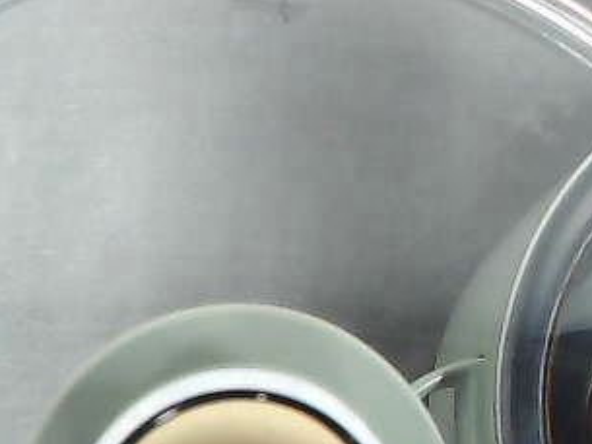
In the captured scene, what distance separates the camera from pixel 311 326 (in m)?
0.133

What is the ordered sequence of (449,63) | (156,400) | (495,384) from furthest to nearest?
(449,63)
(495,384)
(156,400)

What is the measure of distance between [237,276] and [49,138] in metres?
0.121

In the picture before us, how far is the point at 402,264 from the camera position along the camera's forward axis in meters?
0.424

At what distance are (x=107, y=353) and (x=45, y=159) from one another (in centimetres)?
33.2

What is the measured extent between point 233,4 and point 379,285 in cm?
17.2

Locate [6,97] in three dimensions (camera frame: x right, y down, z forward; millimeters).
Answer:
(-149, -64, 455)

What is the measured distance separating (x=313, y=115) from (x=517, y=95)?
0.103m

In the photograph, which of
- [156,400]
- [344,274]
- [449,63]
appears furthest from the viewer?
[449,63]

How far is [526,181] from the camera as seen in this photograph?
0.438m

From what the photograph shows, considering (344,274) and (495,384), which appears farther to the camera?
(344,274)

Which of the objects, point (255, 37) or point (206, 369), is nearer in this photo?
point (206, 369)

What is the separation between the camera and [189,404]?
0.369 feet

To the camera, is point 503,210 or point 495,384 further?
point 503,210

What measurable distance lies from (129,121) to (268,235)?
0.309 ft

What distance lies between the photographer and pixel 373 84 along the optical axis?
46.3 centimetres

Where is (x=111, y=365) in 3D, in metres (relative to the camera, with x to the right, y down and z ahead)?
(-0.027, 0.021, 0.129)

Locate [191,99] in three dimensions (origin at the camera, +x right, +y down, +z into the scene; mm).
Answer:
(-53, -62, 453)

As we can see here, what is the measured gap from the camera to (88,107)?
0.452m

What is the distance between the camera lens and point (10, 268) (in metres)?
0.424

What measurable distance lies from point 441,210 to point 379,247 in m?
0.036

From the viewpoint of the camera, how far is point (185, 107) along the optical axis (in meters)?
0.452

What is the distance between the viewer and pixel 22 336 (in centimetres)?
41.3
